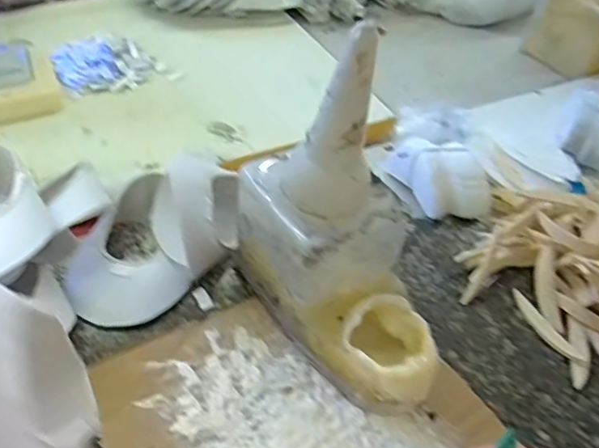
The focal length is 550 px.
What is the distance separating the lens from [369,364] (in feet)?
1.417

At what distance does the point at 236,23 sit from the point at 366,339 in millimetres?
632

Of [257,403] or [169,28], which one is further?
[169,28]

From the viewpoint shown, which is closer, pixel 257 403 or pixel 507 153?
pixel 257 403

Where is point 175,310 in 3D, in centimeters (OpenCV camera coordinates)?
(-11.6, 7.9, 50.6)

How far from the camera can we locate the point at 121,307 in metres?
0.498

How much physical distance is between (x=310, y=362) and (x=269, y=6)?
658 millimetres

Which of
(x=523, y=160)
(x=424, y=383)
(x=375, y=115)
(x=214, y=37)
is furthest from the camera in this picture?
(x=214, y=37)

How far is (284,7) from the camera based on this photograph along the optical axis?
36.37 inches

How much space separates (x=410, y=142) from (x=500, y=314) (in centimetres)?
21.6

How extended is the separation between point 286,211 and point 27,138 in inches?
16.63

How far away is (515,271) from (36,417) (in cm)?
47.8

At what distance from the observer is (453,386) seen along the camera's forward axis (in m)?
0.483

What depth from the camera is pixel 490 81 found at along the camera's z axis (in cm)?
87.3

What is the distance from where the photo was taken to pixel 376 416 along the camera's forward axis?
0.454 meters

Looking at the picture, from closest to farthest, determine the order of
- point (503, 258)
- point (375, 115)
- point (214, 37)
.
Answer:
point (503, 258) → point (375, 115) → point (214, 37)

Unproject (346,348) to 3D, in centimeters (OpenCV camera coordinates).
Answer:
(3.3, 9.4, 44.0)

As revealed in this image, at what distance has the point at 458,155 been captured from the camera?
637 millimetres

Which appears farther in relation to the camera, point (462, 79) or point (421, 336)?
point (462, 79)

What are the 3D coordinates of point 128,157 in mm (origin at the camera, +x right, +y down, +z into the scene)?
(-211, -82, 653)

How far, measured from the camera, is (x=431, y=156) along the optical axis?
0.626m

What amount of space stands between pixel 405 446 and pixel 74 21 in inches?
33.57

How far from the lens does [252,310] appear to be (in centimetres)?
51.5
